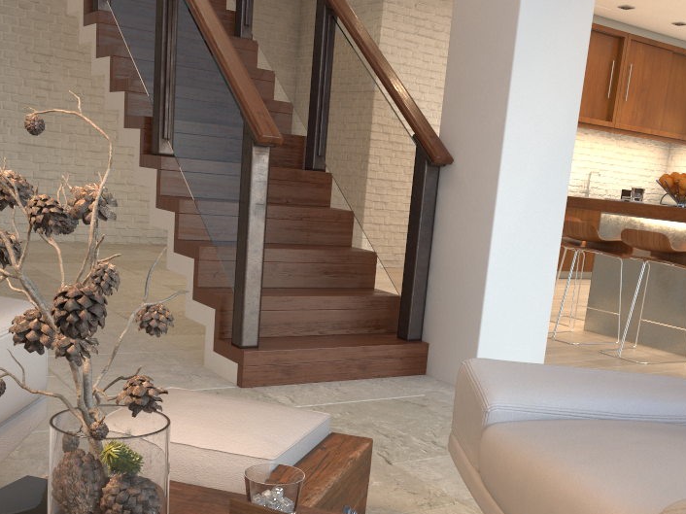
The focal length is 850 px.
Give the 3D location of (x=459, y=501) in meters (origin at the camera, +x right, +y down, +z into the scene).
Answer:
(0.35, 0.73, 2.47)

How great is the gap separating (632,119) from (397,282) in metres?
6.67

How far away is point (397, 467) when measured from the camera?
8.94 feet

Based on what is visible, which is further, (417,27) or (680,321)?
(417,27)

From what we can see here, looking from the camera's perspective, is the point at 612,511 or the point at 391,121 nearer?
the point at 612,511

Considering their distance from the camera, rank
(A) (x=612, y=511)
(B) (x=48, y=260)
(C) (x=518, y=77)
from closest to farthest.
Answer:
(A) (x=612, y=511) < (C) (x=518, y=77) < (B) (x=48, y=260)

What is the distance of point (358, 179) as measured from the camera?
14.9 feet

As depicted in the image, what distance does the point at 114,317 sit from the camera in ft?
16.1

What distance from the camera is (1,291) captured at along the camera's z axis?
5.42 meters

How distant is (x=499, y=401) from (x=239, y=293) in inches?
75.5

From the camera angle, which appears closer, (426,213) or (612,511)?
(612,511)

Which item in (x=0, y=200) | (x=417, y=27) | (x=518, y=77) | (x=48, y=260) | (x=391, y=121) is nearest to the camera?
(x=0, y=200)

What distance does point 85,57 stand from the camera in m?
8.52

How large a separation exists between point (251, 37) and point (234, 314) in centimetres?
259

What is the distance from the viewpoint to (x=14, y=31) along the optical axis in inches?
321

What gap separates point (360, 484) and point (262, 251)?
194 centimetres

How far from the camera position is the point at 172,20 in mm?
4316

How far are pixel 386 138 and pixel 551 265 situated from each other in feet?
3.44

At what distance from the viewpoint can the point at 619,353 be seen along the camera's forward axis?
197 inches

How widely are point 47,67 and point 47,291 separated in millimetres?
3461

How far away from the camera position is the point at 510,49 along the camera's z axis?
12.2 feet

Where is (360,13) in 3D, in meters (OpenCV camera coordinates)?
(0.18, -2.36, 8.72)

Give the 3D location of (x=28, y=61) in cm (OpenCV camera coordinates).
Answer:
(-287, -175, 825)
